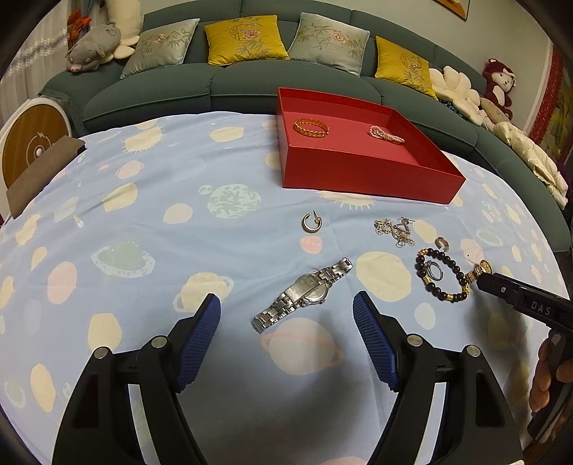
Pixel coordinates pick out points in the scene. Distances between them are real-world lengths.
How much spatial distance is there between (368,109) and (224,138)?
28.6 centimetres

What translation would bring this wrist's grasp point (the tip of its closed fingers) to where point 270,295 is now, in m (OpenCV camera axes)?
(-0.012, 0.004, 0.022)

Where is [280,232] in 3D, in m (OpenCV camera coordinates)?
(-0.007, -0.007, 0.189)

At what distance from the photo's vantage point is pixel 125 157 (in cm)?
23.8

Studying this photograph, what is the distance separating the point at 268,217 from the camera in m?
0.198

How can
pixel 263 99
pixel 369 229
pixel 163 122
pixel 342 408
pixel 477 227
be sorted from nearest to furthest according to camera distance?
pixel 342 408, pixel 369 229, pixel 477 227, pixel 163 122, pixel 263 99

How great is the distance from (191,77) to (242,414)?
102.3 cm

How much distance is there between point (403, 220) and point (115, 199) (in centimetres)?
32.0

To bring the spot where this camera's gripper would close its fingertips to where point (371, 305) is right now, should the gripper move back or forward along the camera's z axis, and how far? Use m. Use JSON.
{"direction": "back", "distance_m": 0.032}

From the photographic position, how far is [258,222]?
19.3cm

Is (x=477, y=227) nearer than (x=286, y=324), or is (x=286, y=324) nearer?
(x=286, y=324)

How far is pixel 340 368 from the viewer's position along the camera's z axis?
12.3 cm

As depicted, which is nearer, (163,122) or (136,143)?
(136,143)

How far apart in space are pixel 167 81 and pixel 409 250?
1020 millimetres

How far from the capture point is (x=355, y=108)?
36.2cm

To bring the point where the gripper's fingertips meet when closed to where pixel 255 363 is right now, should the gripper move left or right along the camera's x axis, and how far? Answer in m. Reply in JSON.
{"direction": "left", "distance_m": 0.020}

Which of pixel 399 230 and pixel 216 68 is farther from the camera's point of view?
pixel 216 68

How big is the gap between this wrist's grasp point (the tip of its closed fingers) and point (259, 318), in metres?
0.027

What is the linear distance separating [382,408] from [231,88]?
0.944 metres

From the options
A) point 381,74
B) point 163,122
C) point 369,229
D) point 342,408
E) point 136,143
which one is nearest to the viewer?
point 342,408

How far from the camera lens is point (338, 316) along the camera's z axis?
0.483 feet

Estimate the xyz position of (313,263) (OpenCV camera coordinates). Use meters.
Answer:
(0.020, 0.018, 0.173)

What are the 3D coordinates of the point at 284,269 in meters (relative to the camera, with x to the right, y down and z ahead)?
(-0.003, 0.022, 0.167)

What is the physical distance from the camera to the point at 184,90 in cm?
65.7

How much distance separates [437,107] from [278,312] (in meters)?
1.268

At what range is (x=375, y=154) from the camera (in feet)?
0.996

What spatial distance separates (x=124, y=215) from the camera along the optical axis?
0.179 metres
